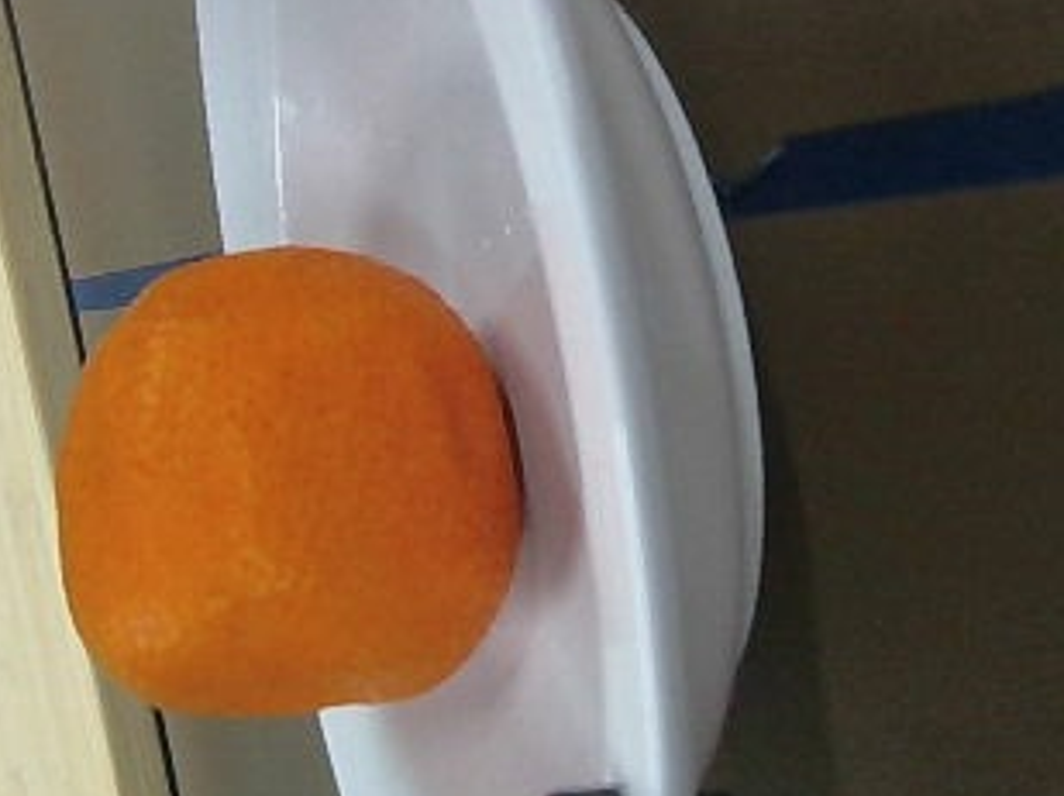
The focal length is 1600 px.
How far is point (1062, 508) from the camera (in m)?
0.183
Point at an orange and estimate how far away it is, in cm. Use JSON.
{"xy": [290, 497], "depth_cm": 19.8}
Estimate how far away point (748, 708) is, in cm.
24.0
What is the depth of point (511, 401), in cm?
22.9
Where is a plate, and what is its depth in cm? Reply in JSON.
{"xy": [435, 101], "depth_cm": 23.5}
